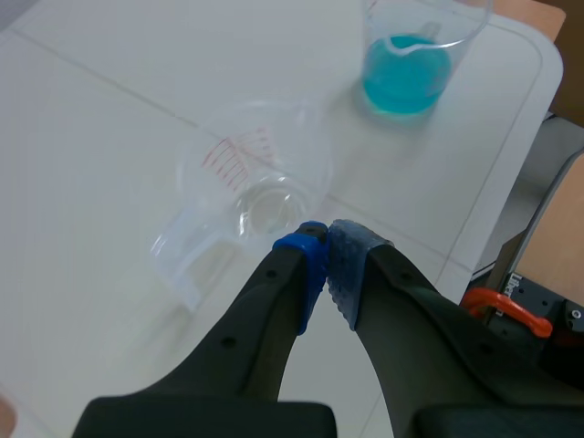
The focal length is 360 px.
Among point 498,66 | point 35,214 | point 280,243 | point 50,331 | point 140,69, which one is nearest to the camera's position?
point 280,243

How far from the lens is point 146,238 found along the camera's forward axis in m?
0.303

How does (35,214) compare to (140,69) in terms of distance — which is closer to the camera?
(35,214)

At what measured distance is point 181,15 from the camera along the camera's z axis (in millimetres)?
405

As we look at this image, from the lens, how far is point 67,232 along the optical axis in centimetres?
30.9

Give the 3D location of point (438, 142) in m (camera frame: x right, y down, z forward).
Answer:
(0.127, -0.074, 0.318)

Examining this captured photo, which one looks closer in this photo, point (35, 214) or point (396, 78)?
point (396, 78)

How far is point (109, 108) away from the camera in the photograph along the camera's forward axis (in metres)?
0.359

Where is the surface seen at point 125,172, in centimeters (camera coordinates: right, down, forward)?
(-15.6, -5.0, 32.9)

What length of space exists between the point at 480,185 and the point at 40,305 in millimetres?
373

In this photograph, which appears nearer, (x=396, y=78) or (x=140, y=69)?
(x=396, y=78)

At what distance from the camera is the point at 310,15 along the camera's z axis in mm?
392

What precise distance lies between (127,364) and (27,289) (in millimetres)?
111

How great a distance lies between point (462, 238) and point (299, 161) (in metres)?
0.148

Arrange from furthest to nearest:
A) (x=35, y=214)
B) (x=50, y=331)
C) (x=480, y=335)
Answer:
(x=35, y=214) > (x=50, y=331) > (x=480, y=335)

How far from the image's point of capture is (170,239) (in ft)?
0.714

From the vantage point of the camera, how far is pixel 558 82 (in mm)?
331

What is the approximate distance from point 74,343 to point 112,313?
3.4cm

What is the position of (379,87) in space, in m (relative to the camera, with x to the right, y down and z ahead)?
(0.071, -0.118, 0.303)

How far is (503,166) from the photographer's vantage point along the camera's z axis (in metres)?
0.303

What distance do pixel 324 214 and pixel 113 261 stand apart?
0.179 meters

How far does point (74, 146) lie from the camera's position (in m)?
0.344

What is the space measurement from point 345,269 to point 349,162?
21.5 centimetres
